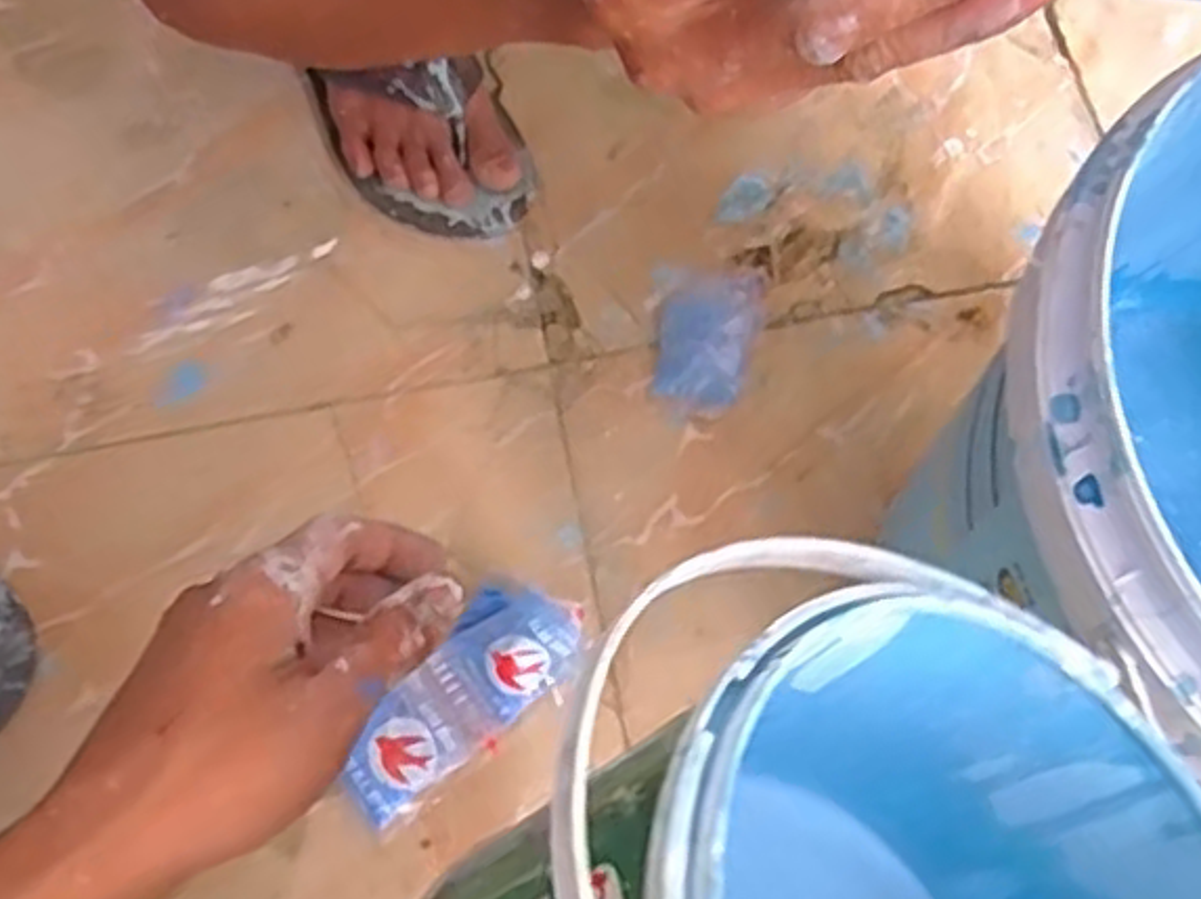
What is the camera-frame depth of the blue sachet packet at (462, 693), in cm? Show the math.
Edge pixels: (348, 799), (570, 602)
True size parallel to the image plane ~ 15.9 cm
Size in the image = sqrt((570 - 348)**2 + (799 - 602)**2) = 297 px
Focal length ~ 1190 px
Depth = focal length * true size / size in the image = 1190 * 15.9 / 297 = 63.7 cm
